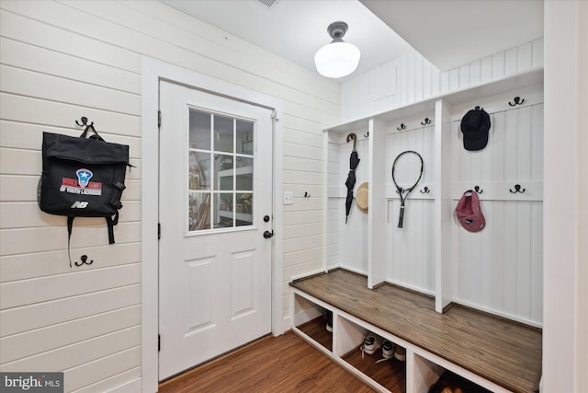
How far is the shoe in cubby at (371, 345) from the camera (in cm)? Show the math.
Opposite edges: (369, 333), (369, 355)
Actual span ≈ 18.3 cm
Apparent span = 355 − 333 = 22 px
Focal length ≈ 240 px
Distance = focal length × actual span ÷ apparent span = 240 × 18.3 ÷ 22 = 199.6 cm
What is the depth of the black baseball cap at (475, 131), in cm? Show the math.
Opposite edges: (476, 106), (475, 151)
Actual span ≈ 33.9 cm
Apparent span = √((476 − 475)² + (151 − 106)²) = 45 px
Distance = focal length × actual span ÷ apparent span = 240 × 33.9 ÷ 45 = 180.8 cm
